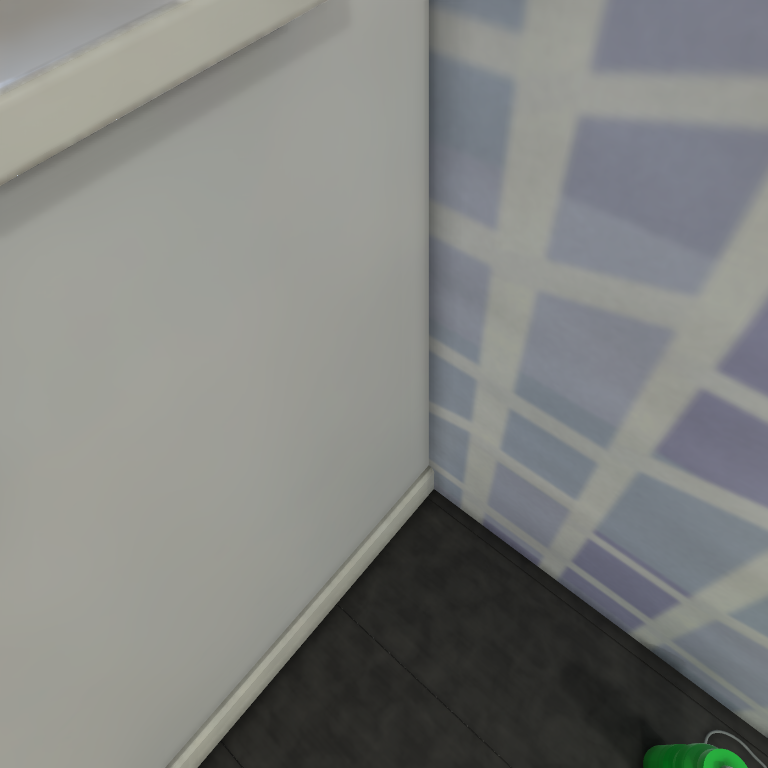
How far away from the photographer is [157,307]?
0.38 meters

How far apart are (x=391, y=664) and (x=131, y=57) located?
1027 millimetres

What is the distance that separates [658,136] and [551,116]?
8.2cm

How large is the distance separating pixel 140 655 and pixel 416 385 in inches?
19.31

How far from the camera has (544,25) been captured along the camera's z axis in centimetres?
38.2

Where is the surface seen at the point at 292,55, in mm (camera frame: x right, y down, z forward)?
(-59, -212, 358)

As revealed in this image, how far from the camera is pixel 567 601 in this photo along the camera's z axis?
3.460ft

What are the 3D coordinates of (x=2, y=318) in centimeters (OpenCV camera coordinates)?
(-20.9, -3.6, 30.3)

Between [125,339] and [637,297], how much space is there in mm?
414

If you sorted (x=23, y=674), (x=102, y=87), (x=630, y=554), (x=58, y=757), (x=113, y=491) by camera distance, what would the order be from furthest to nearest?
(x=630, y=554)
(x=58, y=757)
(x=23, y=674)
(x=113, y=491)
(x=102, y=87)

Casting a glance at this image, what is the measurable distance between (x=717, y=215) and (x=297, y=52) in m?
0.31

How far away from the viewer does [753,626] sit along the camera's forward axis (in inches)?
28.23

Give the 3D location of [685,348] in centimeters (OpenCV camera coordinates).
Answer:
(26.5, -3.1, 48.8)

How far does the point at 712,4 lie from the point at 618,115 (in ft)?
0.28

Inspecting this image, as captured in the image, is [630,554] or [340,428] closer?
[340,428]

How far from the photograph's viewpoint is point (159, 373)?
1.363ft

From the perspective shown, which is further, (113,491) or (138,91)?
(113,491)

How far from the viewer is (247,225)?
0.41 m

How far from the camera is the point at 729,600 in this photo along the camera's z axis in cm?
71.4

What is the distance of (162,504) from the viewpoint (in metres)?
0.50

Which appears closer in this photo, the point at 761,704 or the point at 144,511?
the point at 144,511

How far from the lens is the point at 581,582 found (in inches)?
39.40

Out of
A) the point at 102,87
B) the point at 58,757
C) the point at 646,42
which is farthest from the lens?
the point at 58,757
